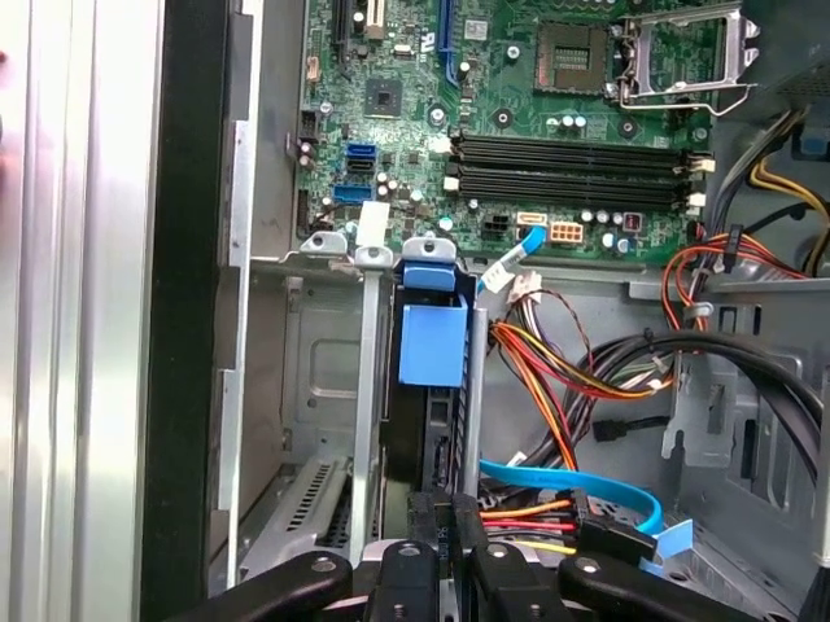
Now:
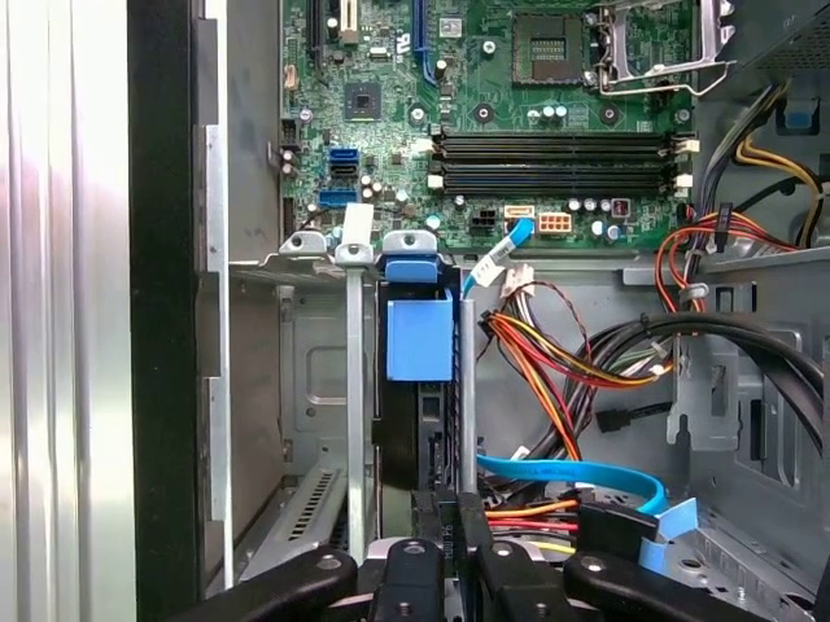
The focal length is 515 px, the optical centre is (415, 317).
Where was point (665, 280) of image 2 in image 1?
[671, 296]
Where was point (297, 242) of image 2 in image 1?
[318, 242]
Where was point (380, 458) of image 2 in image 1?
[386, 458]
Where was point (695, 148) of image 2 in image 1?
[710, 168]
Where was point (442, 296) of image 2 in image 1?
[457, 303]
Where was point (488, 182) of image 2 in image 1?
[503, 187]
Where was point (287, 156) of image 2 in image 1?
[305, 148]
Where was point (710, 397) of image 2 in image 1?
[707, 414]
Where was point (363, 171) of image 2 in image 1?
[380, 168]
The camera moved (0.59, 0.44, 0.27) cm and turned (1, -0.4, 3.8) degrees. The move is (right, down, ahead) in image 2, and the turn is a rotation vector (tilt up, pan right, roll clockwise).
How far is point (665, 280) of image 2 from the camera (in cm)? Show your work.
In image 1: (671, 296)
Lens distortion: small
Without the rotation = (671, 296) rotated by (-1, 0.4, -3.8) degrees = (674, 288)
Shift in x = 674 − 665 = 9 px, too small to triangulate
Estimated depth ≈ 30.8 cm
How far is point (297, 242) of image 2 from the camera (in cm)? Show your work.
In image 1: (318, 242)
Lens distortion: small
Without the rotation = (318, 242) rotated by (-1, 0.4, -3.8) degrees = (317, 258)
Shift in x = 317 − 297 = 20 px
Pixels from centre = 317 − 415 = -98 px
Depth = (focal length × move right − pixels from centre × move ahead) / shift = (515 × 0.59 − (-98) × 0.27) / 20 = (303.85 − (-26.46)) / 20 = 330.31 / 20 = 16.5 cm
